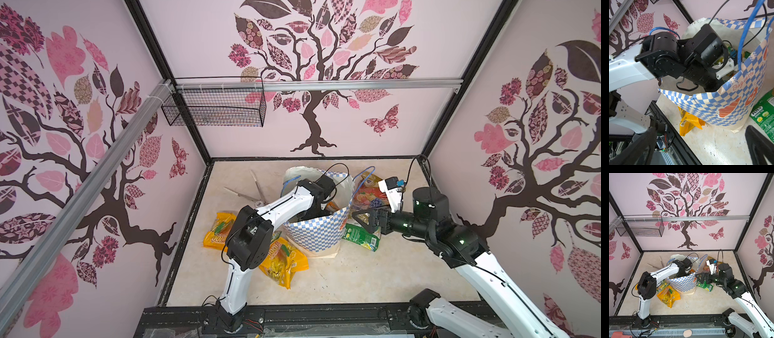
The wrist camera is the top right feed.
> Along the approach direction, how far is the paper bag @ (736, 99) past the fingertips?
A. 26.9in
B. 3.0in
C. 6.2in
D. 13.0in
B
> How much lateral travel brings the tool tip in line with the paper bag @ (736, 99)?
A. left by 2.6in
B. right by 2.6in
B
